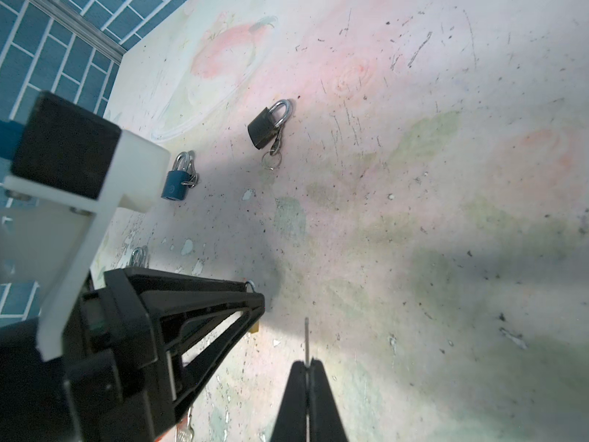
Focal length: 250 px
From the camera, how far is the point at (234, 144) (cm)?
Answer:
That's 29.8 cm.
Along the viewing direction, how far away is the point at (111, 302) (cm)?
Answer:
Estimated at 11.5 cm.
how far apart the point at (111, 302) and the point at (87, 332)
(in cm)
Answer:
Roughly 1.8 cm in a straight line.
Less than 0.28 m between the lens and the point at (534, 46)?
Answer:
yes
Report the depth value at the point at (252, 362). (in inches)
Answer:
Roughly 7.9 in from the viewpoint.
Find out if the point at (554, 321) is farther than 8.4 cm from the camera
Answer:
yes
